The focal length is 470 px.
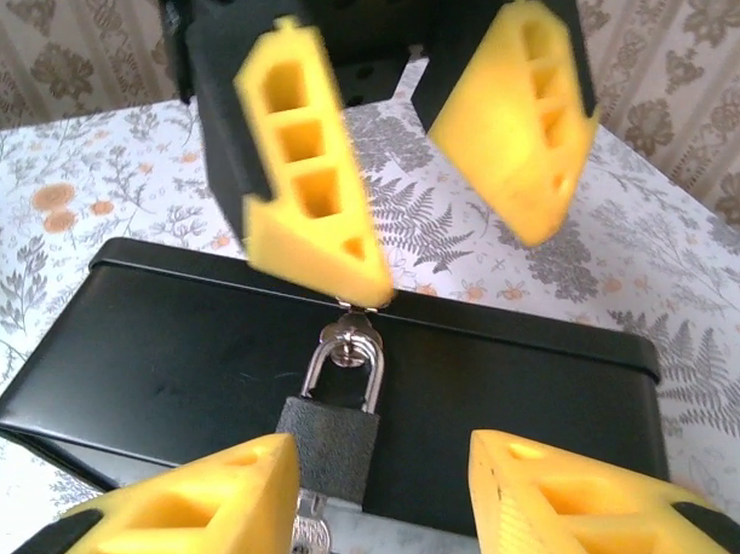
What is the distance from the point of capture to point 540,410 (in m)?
0.167

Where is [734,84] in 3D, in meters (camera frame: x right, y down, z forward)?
(0.368, -0.195, 0.464)

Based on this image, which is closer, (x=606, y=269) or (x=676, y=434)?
(x=676, y=434)

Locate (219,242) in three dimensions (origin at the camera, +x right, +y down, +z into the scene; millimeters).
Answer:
(-142, -33, 448)

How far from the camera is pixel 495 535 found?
0.076 m

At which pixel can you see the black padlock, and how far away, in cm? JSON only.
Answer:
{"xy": [333, 449], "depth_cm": 14.5}

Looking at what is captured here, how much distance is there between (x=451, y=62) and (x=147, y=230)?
1.283ft

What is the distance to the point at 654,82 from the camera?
539 mm

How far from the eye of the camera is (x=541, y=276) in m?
0.436

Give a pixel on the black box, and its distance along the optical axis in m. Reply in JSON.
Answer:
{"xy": [168, 361], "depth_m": 0.174}

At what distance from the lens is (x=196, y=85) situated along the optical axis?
0.337 ft

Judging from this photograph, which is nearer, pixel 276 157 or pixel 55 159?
pixel 276 157

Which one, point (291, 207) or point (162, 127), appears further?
point (162, 127)

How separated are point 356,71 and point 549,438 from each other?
0.139 metres

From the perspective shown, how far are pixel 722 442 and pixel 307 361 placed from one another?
13.40 inches

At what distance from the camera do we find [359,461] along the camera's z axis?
144mm

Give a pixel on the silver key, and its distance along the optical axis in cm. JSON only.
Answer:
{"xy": [305, 543], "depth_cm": 13.8}

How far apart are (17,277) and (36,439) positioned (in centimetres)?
31.8

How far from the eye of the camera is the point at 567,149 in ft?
0.420

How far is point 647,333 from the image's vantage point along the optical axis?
1.310 ft
